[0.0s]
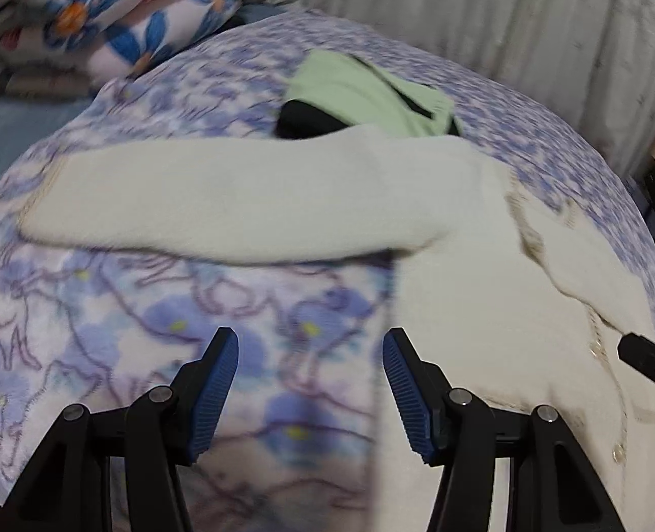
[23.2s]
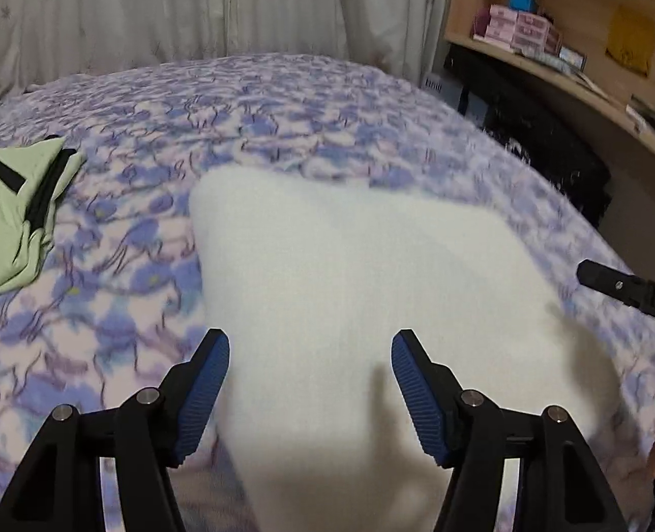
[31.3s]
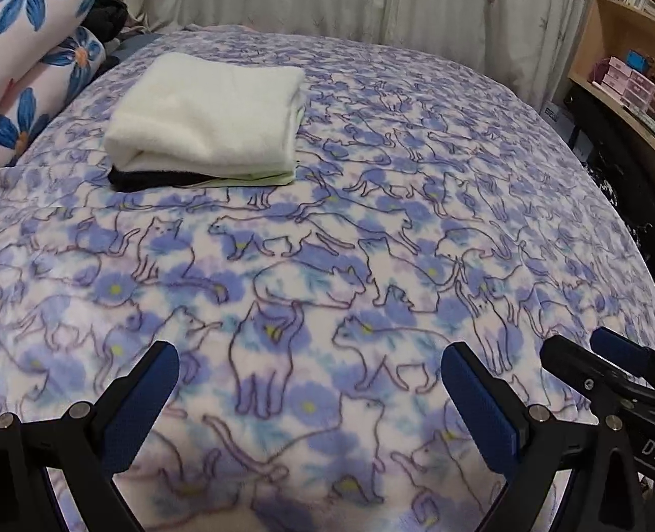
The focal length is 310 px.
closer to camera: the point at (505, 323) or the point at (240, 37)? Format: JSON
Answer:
{"estimate": "point at (505, 323)"}
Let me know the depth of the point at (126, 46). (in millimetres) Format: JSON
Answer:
{"estimate_mm": 804}
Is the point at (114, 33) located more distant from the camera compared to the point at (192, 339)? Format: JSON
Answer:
{"estimate": true}
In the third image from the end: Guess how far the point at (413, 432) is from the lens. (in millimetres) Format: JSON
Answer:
{"estimate_mm": 76}
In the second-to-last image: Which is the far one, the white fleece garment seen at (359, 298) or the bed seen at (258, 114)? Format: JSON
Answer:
{"estimate": "bed"}
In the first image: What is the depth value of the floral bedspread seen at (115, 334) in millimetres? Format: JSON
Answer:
{"estimate_mm": 163}
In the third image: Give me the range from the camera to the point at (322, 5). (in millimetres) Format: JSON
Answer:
{"estimate_mm": 979}
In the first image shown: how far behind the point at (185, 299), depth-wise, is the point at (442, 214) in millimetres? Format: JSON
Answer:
{"estimate_mm": 105}
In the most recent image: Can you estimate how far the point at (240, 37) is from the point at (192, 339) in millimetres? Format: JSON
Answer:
{"estimate_mm": 1078}
